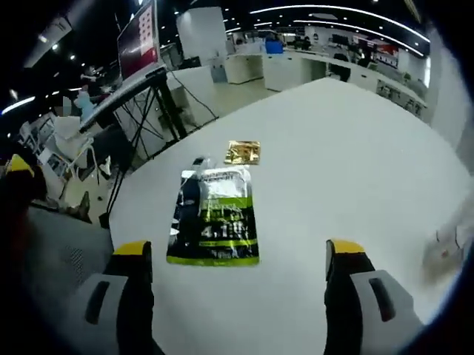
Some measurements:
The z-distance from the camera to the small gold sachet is 0.292 meters.
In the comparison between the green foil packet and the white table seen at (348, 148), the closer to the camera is the green foil packet.
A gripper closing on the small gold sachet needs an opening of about 0.063 meters.
